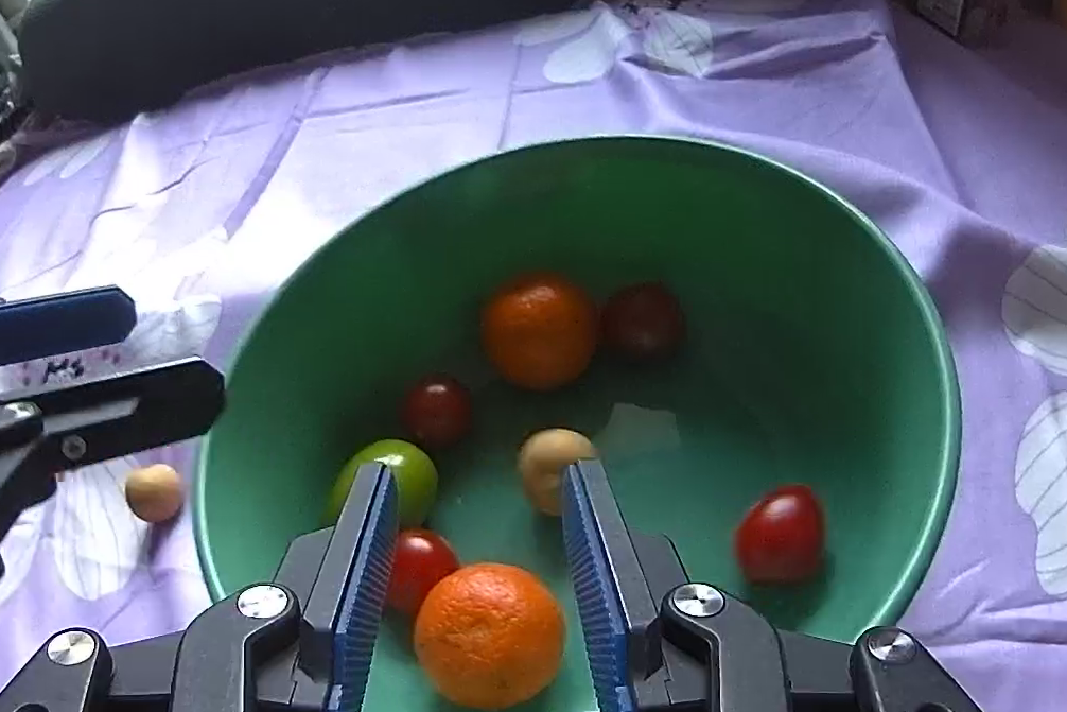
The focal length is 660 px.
Which direction, left or right, would you tug the smooth green plastic bowl @ (816,369) to get it farther from the middle of the image?
1. right 2. left
=> 1.
Treated as a south-up map, would the green fruit @ (415,474) lie to the south of the small orange @ (539,322)?
1. no 2. yes
=> 1.
Starting from the middle of the photo, should the arm slide left or right to touch the purple floral cloth @ (781,49)?
1. left 2. right
=> 2.
